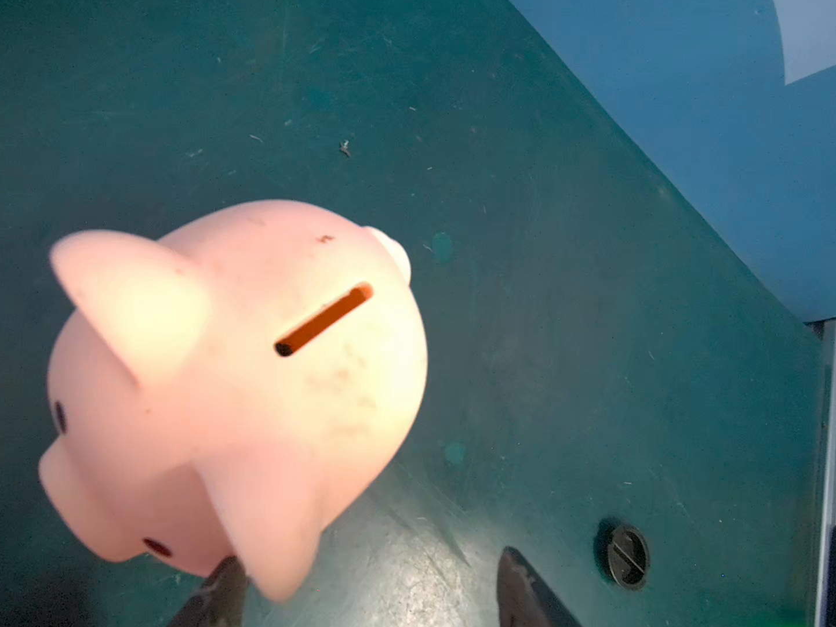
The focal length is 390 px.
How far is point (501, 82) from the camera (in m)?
0.285
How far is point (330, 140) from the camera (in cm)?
22.0
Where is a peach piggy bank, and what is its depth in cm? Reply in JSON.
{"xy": [238, 368], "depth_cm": 8.4}
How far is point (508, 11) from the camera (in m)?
0.308
